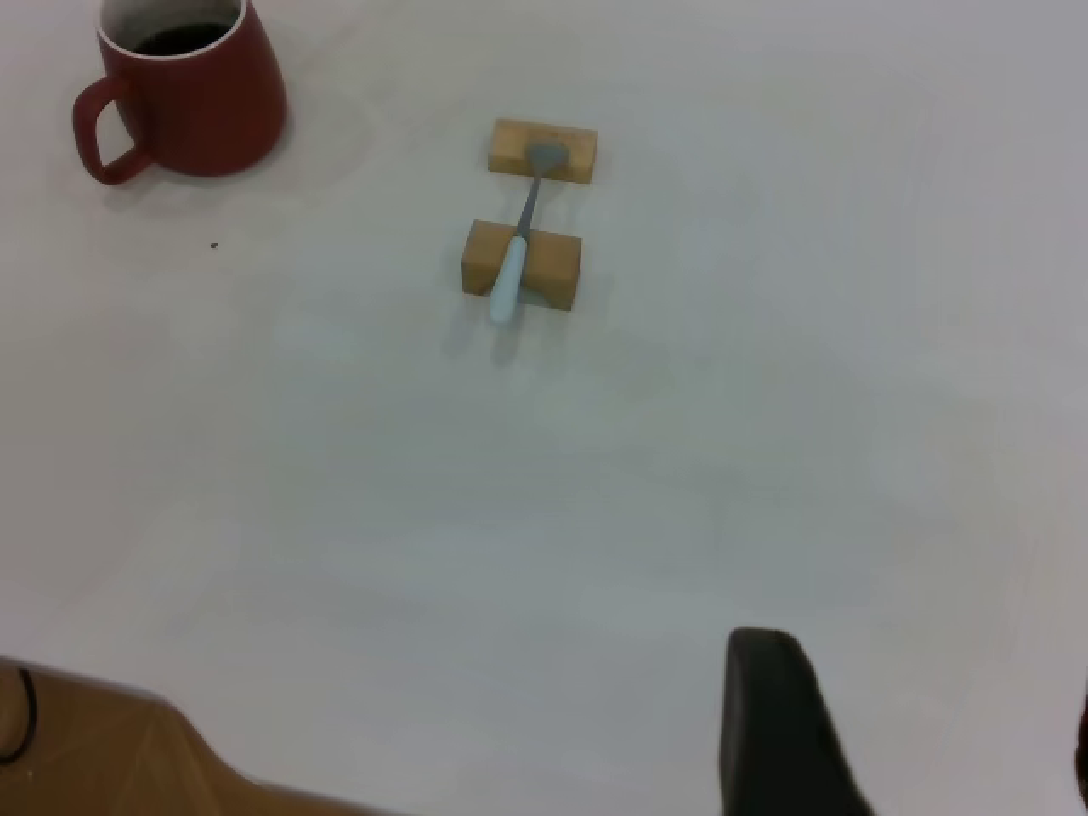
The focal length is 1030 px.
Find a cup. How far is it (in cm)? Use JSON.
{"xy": [187, 94], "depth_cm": 54.7}
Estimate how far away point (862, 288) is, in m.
0.57
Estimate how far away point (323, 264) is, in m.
0.57
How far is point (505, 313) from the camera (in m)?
0.53
